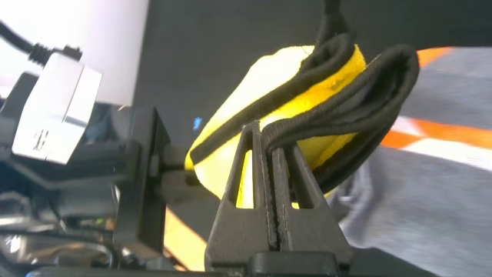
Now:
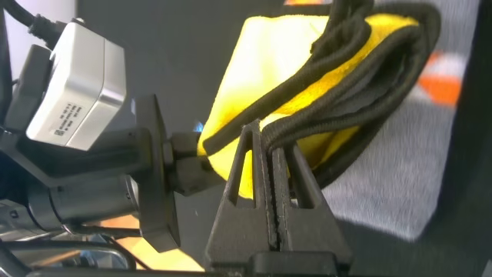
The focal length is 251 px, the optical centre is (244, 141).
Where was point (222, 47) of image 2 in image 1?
hidden
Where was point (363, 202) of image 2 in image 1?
[442, 257]
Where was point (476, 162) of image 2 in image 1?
out of view
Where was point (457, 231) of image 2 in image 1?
out of view
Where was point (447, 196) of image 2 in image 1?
out of view
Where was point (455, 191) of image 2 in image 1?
out of view
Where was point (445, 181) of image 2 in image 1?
out of view
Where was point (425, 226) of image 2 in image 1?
out of view
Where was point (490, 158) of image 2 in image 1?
out of view
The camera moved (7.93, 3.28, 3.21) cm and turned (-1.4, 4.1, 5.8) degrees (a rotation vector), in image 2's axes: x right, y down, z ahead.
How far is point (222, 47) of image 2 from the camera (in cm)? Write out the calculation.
Match in image 1: hidden, so can't triangulate
Depth by eye ≈ 35.0 cm
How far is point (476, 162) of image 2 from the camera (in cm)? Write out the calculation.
Match in image 1: out of view, so can't triangulate
Depth by eye ≈ 18.7 cm
